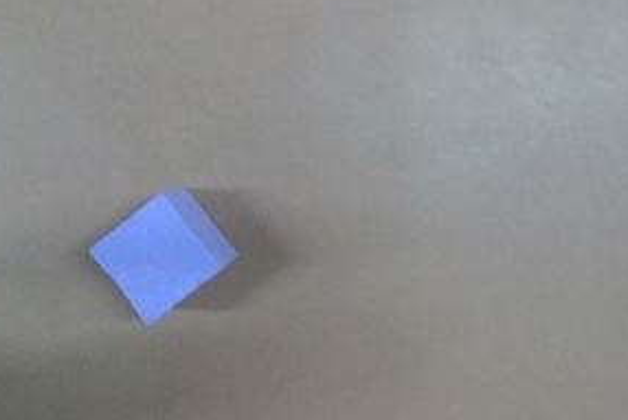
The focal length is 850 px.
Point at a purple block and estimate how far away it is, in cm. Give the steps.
Pixel: (165, 249)
Opposite edges: (119, 287), (207, 218)
Apparent span = sqrt((207 - 119)^2 + (287 - 218)^2) = 112 px
Real span ≈ 6.6 cm
Distance = focal length * real span / apparent span = 850 * 6.6 / 112 = 50.1 cm
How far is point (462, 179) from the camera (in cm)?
57.3
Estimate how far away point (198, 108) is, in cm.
56.9
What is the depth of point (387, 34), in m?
0.57
